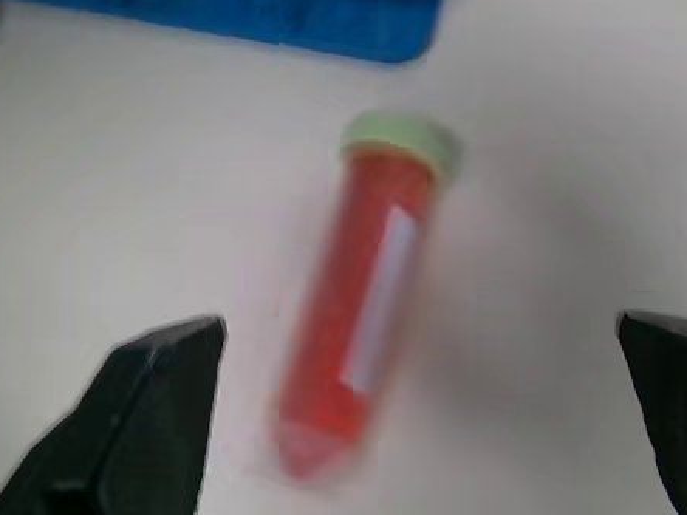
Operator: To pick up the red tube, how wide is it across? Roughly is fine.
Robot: I'd say 0.03 m.
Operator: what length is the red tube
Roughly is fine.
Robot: 0.12 m.
